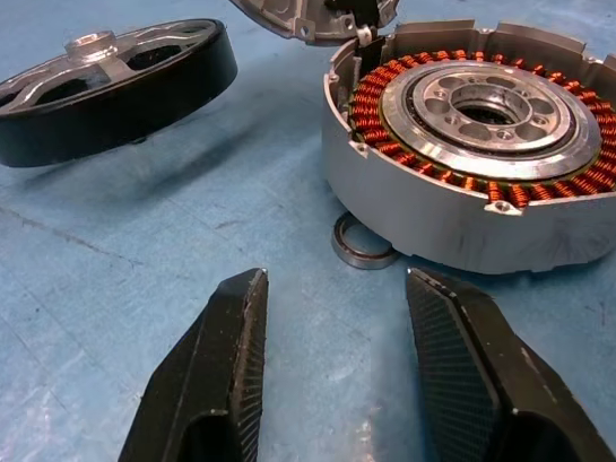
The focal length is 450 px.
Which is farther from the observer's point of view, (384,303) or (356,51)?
(356,51)

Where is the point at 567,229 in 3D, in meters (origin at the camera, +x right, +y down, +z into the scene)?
(0.065, 0.000, 0.112)

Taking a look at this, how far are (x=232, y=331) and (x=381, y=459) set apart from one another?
4.0cm

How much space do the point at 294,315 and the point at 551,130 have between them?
87 mm

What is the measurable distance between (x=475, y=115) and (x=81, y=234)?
125 millimetres

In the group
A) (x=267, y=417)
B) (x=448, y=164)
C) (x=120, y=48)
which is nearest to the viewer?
(x=267, y=417)

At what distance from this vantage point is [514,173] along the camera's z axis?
11.4 centimetres

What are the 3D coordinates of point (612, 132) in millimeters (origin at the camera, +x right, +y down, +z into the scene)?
(86, -28, 127)

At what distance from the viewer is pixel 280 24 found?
0.142 metres

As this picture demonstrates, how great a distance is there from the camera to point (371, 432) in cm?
9.2

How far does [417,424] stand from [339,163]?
6.7cm

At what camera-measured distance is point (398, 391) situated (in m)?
0.098

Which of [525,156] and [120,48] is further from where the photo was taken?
[120,48]

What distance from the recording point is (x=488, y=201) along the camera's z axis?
0.101 m

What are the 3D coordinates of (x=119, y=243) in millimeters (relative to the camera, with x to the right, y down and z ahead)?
(-55, 4, 128)

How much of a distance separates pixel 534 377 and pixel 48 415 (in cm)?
9.6

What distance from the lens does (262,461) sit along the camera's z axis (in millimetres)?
87

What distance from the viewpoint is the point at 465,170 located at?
114 mm

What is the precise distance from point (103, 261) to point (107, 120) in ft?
0.126

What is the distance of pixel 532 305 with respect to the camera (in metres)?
0.116

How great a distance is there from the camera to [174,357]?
0.253 feet

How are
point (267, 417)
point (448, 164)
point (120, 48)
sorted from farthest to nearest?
point (120, 48) > point (448, 164) > point (267, 417)
